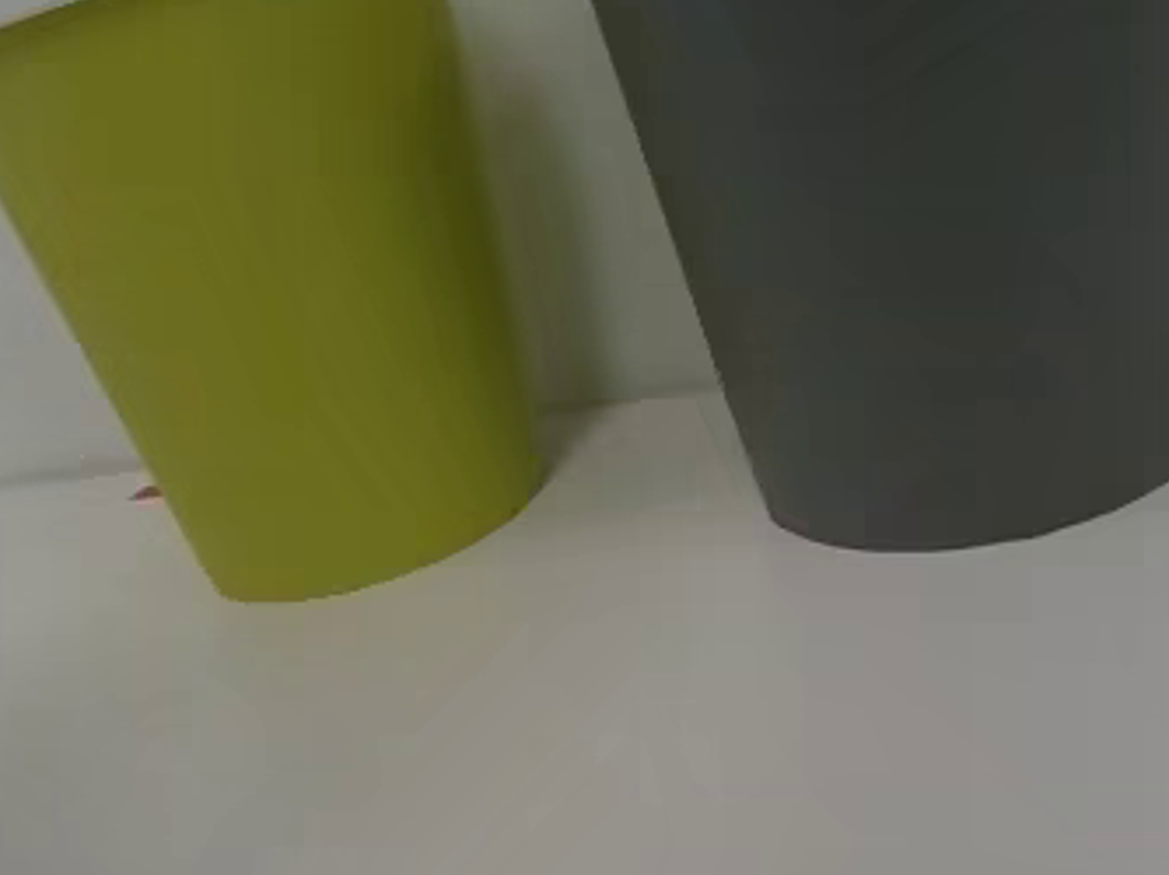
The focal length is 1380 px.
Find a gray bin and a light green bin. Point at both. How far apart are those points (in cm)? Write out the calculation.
Gray bin: at (936, 134), depth ≈ 37.4 cm
Light green bin: at (292, 292), depth ≈ 48.7 cm
Offset across the image ≈ 20.0 cm
Depth offset = 48.7 − 37.4 = 11.3 cm
Straight-line distance = √(offset across the image² + depth offset²) = √(20.0² + 11.3²) = 23.0 cm
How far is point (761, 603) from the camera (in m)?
0.446
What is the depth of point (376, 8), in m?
0.468
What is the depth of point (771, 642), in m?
0.422
